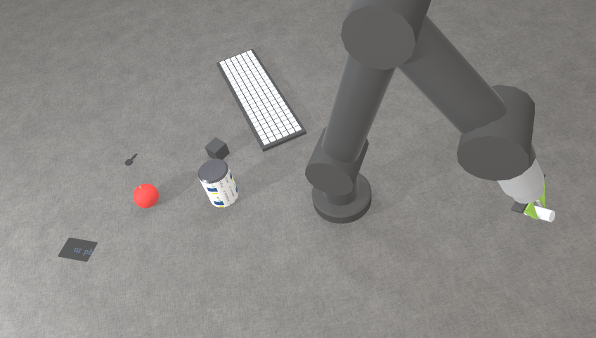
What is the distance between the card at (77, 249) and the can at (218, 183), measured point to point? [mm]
Roughly 399 millimeters in a straight line.
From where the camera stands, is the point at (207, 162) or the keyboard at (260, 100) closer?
Should be the point at (207, 162).
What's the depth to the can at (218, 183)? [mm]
It's about 1083 millimeters away.
